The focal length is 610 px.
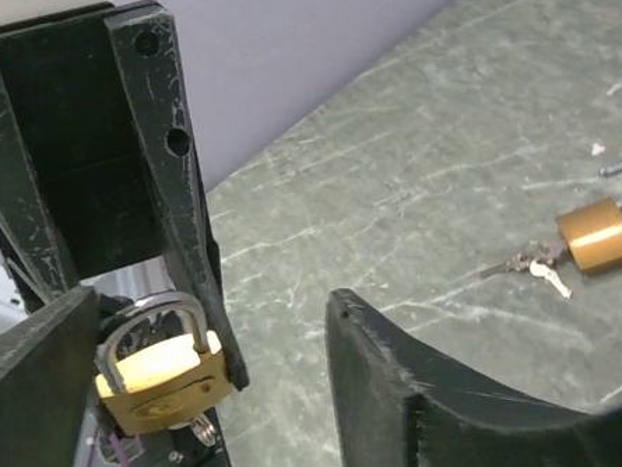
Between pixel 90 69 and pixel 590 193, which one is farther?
pixel 590 193

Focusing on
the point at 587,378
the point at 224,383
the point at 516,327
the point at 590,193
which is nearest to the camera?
the point at 224,383

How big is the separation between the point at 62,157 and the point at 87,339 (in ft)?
0.311

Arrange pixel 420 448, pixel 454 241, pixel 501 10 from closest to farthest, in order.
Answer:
pixel 420 448
pixel 454 241
pixel 501 10

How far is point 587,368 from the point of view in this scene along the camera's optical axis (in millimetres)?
466

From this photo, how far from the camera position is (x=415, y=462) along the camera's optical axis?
0.079 meters

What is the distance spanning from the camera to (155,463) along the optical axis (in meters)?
0.601

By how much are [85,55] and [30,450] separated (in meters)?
0.136

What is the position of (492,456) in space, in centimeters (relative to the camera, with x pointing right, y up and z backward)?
(1.6, -2.0, -5.6)

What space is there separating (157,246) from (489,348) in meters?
0.352

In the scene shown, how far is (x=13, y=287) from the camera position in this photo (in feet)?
1.684

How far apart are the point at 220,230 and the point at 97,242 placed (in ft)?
1.806

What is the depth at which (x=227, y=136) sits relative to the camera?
0.820 m

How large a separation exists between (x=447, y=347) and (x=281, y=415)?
16.5 centimetres

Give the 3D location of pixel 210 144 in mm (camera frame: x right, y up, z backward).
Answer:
(-140, 121, -817)

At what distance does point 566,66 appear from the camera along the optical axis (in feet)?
2.100

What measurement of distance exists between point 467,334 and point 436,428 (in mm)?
472

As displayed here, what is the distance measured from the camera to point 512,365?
1.619 feet

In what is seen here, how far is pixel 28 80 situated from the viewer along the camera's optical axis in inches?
7.32

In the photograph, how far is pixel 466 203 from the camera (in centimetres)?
60.5

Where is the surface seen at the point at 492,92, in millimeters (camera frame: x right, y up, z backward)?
(191, 150, -672)

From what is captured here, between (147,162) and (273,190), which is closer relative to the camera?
(147,162)

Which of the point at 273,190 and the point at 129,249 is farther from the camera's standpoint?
the point at 273,190
